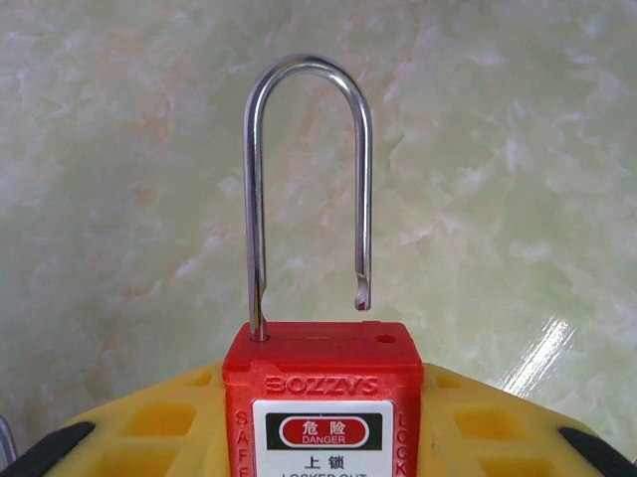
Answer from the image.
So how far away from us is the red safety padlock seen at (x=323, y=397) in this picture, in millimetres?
71mm
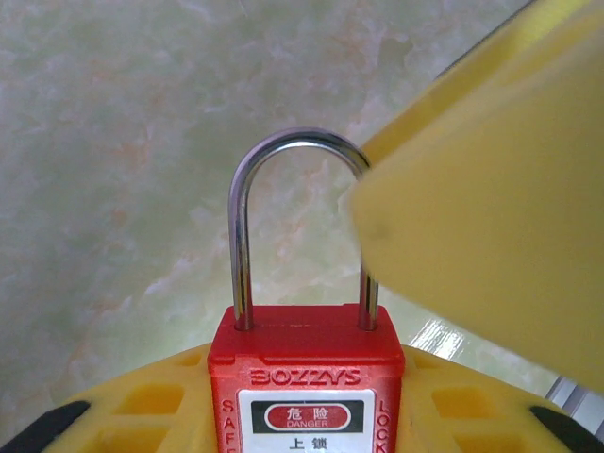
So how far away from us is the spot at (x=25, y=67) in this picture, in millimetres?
282mm
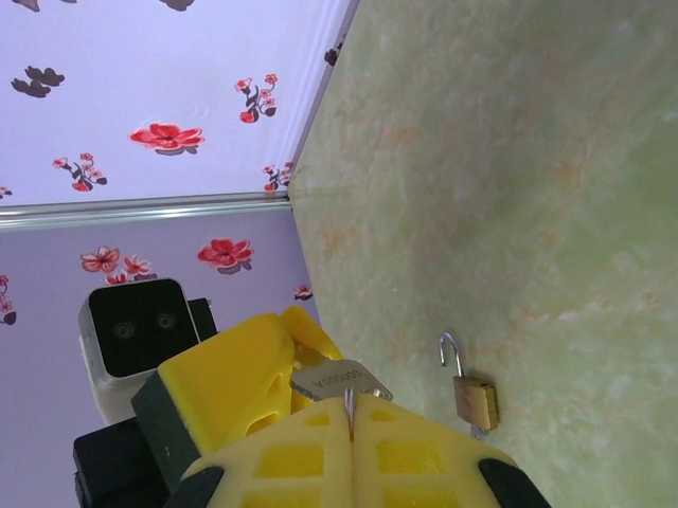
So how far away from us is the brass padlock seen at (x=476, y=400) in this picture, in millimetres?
378mm
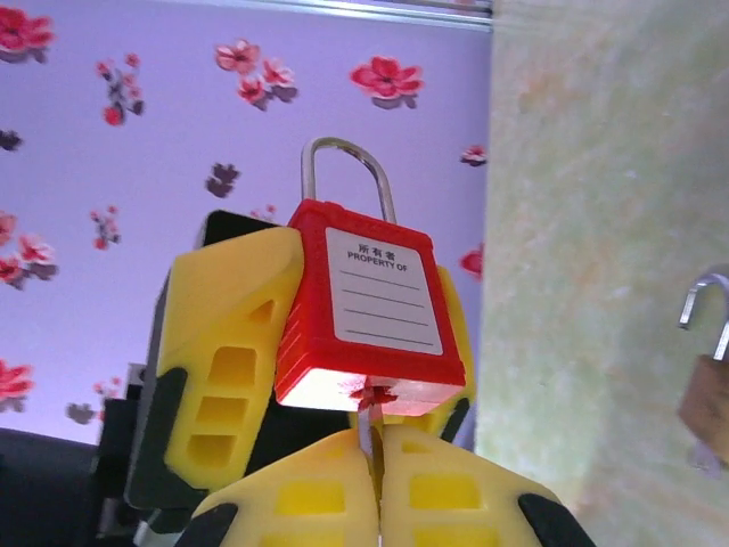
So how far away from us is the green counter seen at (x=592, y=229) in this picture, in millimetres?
365mm
